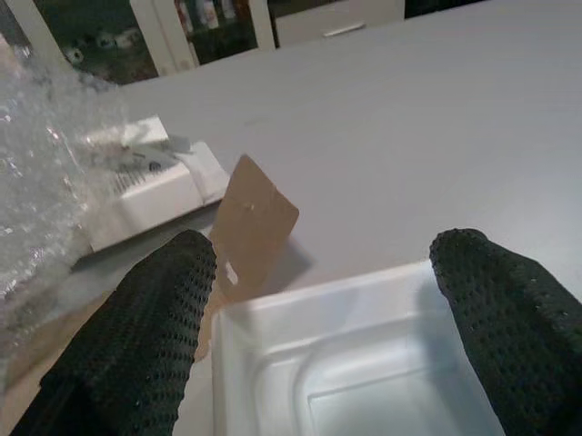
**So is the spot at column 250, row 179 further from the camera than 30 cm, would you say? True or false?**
False.

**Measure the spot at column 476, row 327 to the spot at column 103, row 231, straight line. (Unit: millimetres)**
196 mm.

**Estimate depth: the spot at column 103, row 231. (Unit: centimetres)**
20.9 cm.

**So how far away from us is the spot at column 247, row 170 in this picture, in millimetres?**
166 mm.

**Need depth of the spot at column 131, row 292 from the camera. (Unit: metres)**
0.068 m.

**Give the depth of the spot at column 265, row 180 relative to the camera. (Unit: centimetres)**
15.5 cm.

